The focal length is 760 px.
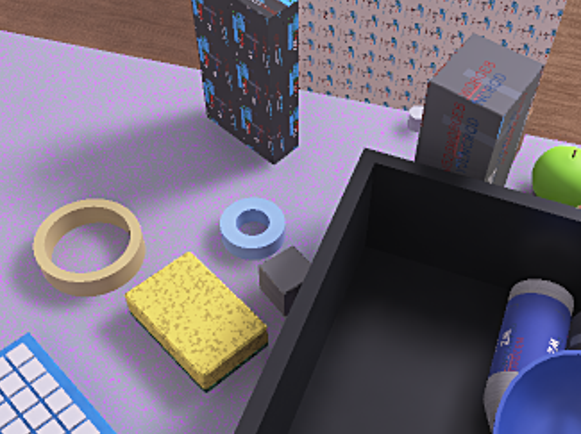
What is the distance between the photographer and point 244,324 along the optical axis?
644 millimetres

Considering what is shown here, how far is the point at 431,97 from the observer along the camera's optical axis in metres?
0.616

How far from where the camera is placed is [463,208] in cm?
63.6

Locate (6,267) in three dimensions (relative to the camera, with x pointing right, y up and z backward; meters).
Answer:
(-0.260, -0.047, -0.722)

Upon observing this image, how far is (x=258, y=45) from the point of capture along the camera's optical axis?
69.2 centimetres

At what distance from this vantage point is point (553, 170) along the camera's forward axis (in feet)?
2.370

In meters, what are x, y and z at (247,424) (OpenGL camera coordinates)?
(-0.028, -0.135, -0.493)

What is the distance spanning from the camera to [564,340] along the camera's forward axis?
2.004ft

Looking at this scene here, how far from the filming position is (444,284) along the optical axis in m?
0.699

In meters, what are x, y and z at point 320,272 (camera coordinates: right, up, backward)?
(0.023, -0.041, -0.568)

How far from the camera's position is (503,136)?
617 mm

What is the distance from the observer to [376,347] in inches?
25.93
